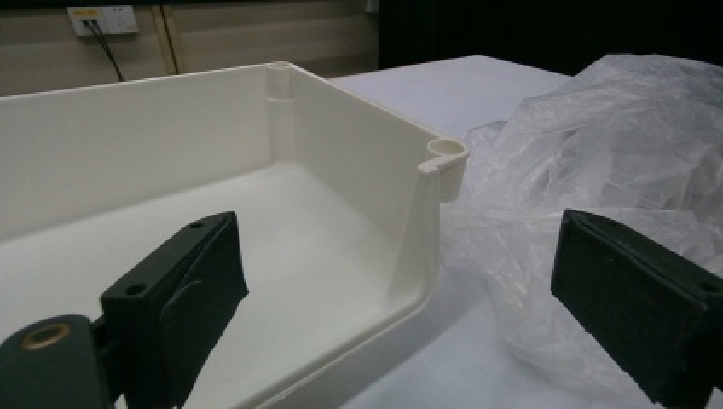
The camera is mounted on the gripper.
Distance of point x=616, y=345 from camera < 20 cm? Yes
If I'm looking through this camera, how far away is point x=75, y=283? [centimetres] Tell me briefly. Point x=75, y=283 has a depth from the camera of 20.0 cm.
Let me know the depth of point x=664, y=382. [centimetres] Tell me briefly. Along the camera's viewing axis, point x=664, y=382 is 6.7 cm out.
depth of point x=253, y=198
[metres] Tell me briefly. From where the picture was taken, point x=253, y=198 is about 0.271 m away.
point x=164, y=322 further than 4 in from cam No
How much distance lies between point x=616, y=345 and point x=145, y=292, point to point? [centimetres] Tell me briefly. The segment joining point x=616, y=345 and point x=145, y=292 has a length of 9.3 cm.
